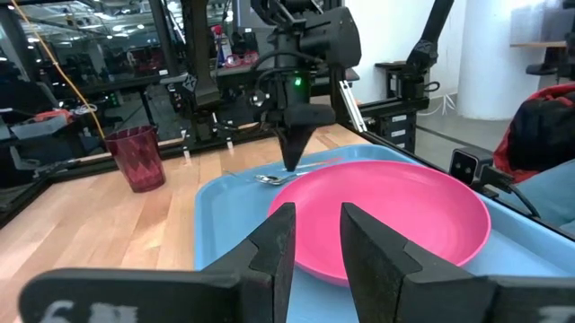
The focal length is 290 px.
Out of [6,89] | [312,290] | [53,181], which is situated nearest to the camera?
[312,290]

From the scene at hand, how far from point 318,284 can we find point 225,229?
17.1 centimetres

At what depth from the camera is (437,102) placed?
3.589 m

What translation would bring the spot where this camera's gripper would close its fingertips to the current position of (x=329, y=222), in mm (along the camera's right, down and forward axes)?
(42, 59, 279)

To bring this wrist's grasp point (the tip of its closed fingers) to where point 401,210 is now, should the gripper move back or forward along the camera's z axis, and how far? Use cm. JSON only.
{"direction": "forward", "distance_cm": 27.9}

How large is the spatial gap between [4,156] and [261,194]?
3.346 meters

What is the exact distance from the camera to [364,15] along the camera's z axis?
3231mm

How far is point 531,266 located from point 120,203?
61.7 cm

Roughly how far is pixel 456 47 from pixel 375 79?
38.43 inches

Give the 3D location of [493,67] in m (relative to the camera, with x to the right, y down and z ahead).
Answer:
(2.305, -1.097, 3.258)

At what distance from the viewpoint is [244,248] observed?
69 millimetres

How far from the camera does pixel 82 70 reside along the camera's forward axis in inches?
132.65

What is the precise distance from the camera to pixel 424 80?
0.890m

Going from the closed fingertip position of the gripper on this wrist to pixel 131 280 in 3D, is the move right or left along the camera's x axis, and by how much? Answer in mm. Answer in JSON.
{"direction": "left", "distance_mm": 30}

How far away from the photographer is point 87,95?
3198 mm

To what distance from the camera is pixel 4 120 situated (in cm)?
173.8

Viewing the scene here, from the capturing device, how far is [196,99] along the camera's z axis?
659 mm

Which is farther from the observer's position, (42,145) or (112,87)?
(112,87)

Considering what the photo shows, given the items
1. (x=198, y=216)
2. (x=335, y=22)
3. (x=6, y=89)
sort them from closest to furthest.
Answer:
(x=335, y=22) → (x=198, y=216) → (x=6, y=89)

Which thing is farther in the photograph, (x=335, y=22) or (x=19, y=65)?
(x=19, y=65)

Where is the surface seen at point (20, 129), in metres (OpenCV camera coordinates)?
(-1.661, -0.215, 1.771)

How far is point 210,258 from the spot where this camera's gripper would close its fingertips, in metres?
0.276

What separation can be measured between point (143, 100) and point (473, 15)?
152.35 inches

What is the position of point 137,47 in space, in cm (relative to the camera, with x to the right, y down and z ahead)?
(-181.6, -140.2, 344.1)

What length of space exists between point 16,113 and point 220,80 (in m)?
1.601

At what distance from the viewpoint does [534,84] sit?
318.4 cm

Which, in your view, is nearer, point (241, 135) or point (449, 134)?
point (241, 135)
